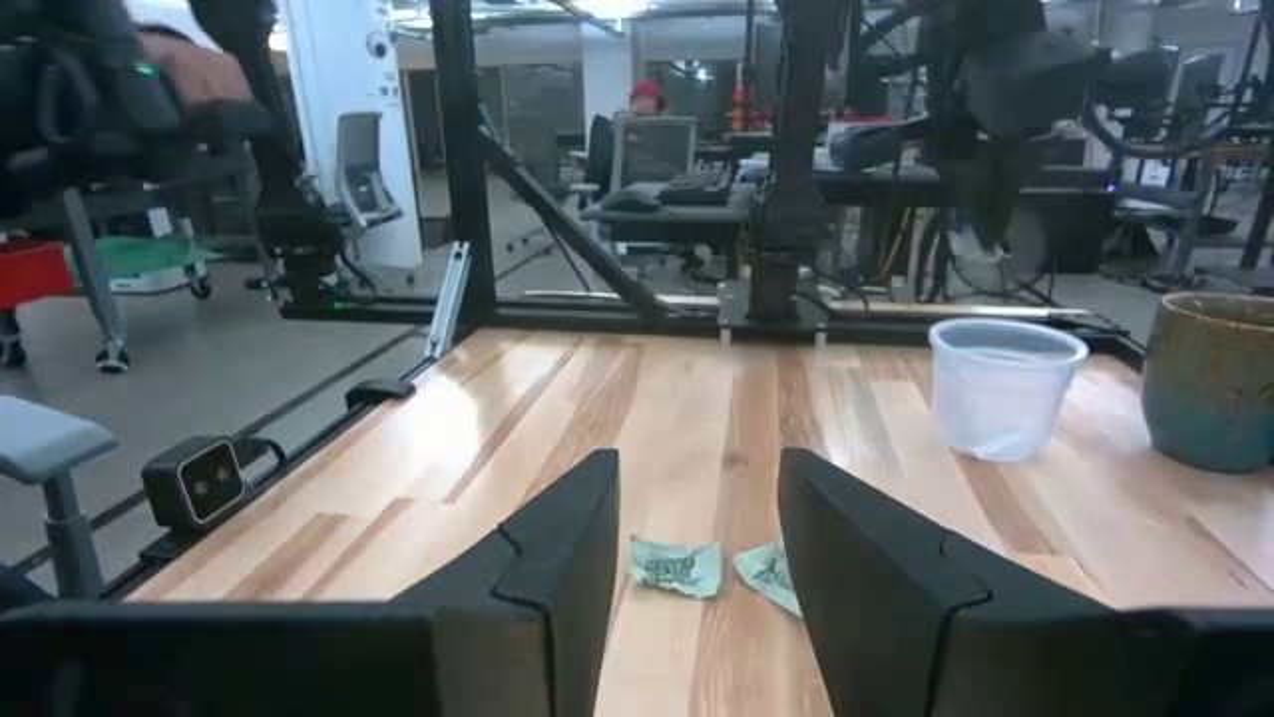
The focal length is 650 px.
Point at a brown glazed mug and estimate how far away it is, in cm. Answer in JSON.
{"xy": [1209, 351], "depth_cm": 44.0}
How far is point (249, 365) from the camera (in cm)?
306.9
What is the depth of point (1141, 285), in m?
3.48
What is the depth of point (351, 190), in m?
3.60
